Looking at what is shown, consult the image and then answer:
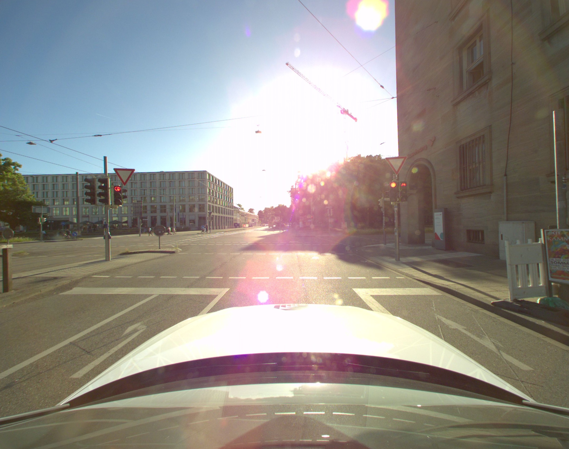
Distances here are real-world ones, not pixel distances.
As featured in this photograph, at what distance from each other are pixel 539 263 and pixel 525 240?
466mm

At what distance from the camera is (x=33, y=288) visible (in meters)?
4.99

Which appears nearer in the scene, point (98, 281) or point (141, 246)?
point (98, 281)

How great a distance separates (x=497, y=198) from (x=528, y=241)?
210 inches

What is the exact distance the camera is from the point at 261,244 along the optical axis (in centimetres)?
1668

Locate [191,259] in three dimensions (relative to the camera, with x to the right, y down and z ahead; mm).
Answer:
(-4343, 1611, 9482)

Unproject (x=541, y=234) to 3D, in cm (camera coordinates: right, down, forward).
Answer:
(437, 19, 367)

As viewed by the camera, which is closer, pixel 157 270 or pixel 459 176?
pixel 157 270

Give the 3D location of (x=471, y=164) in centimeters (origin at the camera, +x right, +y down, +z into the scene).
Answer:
(740, -236, 860)

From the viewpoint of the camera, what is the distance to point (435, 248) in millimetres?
10543

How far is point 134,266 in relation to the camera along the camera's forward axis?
25.8 feet

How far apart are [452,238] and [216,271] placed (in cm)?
1040

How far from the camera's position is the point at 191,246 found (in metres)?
15.3

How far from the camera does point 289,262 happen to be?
8.85m

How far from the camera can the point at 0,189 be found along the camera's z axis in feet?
125

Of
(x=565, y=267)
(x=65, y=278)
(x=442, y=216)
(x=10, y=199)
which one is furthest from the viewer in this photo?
(x=10, y=199)

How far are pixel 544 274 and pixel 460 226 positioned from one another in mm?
6588

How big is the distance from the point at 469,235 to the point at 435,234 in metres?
1.58

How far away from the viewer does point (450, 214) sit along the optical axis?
9.94m

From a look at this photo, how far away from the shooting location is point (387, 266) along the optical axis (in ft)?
25.4

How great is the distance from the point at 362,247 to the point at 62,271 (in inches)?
540

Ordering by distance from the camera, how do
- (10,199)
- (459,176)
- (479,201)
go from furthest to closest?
(10,199) > (459,176) > (479,201)

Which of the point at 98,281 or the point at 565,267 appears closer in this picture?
the point at 565,267
